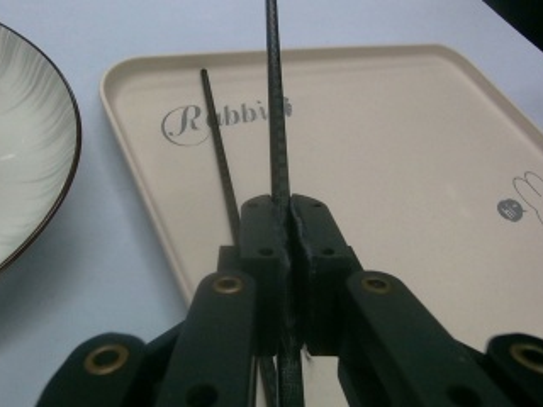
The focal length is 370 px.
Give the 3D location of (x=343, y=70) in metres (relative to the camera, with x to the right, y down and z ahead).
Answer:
(0.061, -0.114, 0.320)

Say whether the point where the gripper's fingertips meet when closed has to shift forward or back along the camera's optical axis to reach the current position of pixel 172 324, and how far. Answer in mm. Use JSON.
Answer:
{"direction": "forward", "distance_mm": 46}

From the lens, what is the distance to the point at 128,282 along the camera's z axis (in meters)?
0.163

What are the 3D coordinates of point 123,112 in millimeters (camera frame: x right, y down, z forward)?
(-88, -53, 211)

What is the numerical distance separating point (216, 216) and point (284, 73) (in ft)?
0.479

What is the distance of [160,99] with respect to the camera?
227mm

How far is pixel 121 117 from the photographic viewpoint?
8.20 inches

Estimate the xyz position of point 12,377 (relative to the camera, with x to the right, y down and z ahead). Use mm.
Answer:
(-96, 64, 128)

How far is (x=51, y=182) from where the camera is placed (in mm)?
152

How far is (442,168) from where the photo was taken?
0.294 m

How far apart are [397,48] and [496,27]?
0.858 feet

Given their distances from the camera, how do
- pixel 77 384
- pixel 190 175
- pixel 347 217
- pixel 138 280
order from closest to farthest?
pixel 77 384 → pixel 138 280 → pixel 190 175 → pixel 347 217

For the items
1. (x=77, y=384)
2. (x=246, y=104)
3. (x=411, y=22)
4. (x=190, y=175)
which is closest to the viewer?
(x=77, y=384)

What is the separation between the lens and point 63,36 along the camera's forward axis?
22.8cm

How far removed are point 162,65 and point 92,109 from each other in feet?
0.189

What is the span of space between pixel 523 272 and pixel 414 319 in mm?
249

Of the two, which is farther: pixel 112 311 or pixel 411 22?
pixel 411 22

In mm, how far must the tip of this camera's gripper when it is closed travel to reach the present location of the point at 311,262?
37

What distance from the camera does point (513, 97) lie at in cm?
41.8

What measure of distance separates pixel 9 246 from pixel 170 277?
0.067 m

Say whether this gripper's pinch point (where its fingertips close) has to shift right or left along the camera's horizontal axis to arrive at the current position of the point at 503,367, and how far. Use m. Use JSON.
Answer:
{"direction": "right", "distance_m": 0.033}

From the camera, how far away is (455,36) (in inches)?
17.99

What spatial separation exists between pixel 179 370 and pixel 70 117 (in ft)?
0.490

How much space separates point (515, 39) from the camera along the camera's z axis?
1.720 feet

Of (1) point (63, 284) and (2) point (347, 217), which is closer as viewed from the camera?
(1) point (63, 284)

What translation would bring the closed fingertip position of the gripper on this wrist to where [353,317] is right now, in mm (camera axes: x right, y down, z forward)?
(14, 14, -45)
